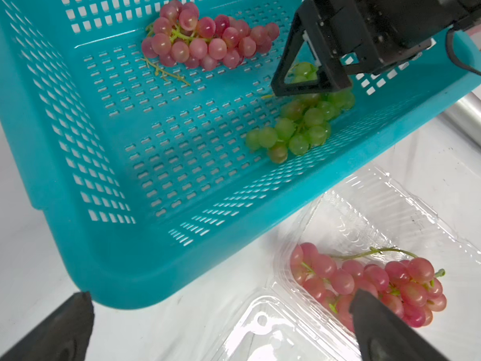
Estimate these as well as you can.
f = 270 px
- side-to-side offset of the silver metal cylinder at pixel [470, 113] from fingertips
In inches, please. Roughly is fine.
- About 12 in to the right, I think.
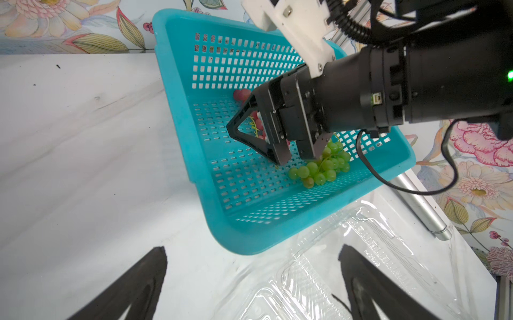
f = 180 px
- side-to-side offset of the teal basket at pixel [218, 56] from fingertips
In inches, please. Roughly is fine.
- About 2 in to the left, I think.
